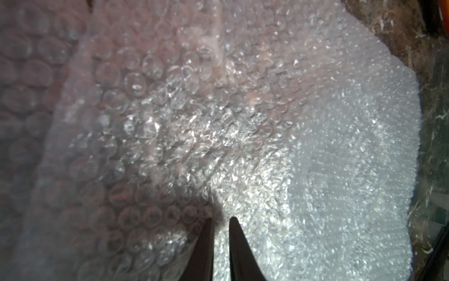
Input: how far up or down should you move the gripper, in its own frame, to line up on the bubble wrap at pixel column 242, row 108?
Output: up by 55 mm
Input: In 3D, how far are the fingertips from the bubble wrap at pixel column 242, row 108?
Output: 70 mm
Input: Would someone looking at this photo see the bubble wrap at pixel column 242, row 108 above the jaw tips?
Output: yes
